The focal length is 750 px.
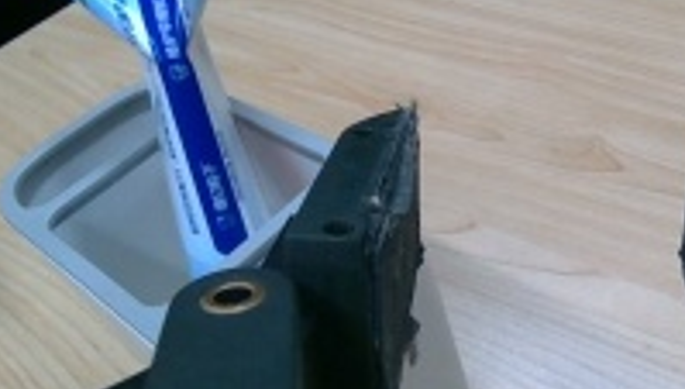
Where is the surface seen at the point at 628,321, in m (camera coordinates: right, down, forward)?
(0.114, 0.052, 0.288)

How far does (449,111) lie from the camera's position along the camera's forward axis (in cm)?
41.4

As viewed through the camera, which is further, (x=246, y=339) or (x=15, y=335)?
(x=15, y=335)

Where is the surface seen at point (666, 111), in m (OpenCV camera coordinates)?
(0.166, -0.042, 0.360)

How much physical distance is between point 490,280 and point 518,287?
13mm

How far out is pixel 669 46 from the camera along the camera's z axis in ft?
1.295

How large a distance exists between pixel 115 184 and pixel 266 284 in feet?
0.686

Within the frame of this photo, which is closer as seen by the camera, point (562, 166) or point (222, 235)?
point (222, 235)

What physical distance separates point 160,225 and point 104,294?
0.168ft

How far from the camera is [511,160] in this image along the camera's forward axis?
0.373m

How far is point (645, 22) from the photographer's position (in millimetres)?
416

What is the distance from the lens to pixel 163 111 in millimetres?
235

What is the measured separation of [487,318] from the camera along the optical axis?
1.024ft

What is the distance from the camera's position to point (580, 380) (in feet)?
0.913

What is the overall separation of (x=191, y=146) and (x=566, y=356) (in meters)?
0.162

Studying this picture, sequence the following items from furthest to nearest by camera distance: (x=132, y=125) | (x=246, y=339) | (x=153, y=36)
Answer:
1. (x=132, y=125)
2. (x=153, y=36)
3. (x=246, y=339)

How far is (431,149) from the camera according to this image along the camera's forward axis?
0.397m
